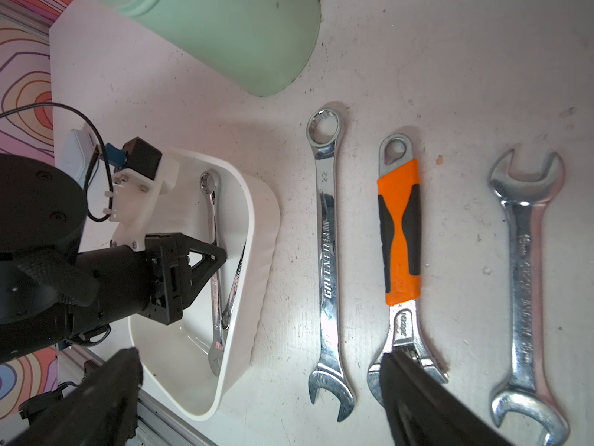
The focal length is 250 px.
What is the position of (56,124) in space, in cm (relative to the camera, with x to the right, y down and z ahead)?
(-58.2, -22.3, 53.6)

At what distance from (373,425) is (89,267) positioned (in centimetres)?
26.4

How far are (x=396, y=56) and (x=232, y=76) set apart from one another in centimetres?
13.9

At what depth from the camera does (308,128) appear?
235mm

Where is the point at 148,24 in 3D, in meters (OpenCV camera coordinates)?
(-0.098, -0.121, 0.152)

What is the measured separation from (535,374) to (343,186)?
0.563ft

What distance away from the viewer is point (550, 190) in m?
0.173

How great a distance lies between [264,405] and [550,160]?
0.317 meters

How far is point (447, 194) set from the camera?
0.198 m

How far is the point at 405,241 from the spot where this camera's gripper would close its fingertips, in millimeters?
144

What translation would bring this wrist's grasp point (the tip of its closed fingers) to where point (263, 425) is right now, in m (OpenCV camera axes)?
(-0.029, 0.165, 0.187)

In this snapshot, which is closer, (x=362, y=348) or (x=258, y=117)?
(x=362, y=348)

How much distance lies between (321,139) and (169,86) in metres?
0.255

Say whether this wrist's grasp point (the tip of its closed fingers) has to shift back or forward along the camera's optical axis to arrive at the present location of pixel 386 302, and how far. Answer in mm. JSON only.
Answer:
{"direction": "forward", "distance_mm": 116}

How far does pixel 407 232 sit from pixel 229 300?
207 millimetres

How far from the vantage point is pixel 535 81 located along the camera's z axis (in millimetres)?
175

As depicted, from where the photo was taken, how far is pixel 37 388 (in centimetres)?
54.8

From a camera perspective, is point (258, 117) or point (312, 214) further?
point (258, 117)

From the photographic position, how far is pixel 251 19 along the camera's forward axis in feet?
0.564

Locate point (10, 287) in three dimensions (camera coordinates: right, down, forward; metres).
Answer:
(-0.146, 0.031, 0.110)

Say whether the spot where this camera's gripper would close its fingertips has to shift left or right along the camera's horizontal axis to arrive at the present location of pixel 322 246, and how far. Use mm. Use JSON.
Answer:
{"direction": "right", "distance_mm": 33}

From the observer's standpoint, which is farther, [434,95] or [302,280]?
[302,280]

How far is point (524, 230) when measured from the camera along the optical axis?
0.584ft

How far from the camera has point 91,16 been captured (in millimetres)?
442

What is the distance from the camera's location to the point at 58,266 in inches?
4.63
